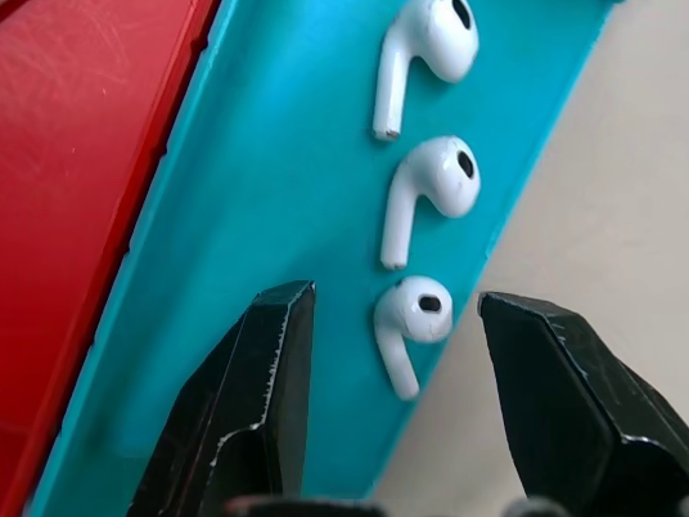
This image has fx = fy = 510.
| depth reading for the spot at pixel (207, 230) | 10.4 cm |
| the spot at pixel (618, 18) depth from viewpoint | 11.6 cm |
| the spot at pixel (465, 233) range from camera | 11.9 cm |
